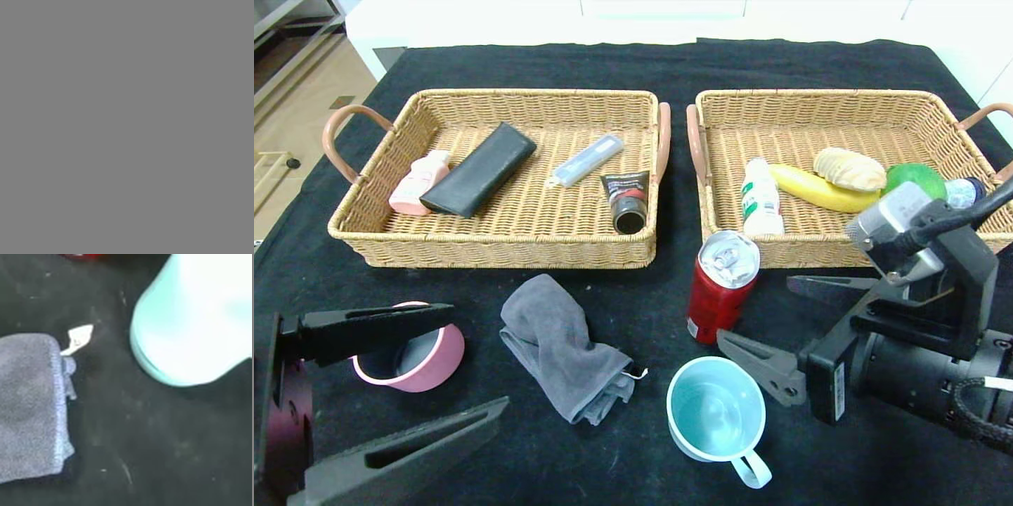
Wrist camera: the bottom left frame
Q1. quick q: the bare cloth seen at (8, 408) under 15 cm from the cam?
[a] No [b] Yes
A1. [a]

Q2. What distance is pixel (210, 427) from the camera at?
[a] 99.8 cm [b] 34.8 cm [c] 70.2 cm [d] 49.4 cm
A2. [b]

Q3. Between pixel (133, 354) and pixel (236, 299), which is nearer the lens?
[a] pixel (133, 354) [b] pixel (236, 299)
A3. [b]

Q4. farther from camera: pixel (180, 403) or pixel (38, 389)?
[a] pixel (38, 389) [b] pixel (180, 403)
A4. [b]

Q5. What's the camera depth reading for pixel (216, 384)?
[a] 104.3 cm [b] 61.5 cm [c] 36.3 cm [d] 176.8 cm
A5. [c]

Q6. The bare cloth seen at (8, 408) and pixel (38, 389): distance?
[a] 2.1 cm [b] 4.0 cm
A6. [a]

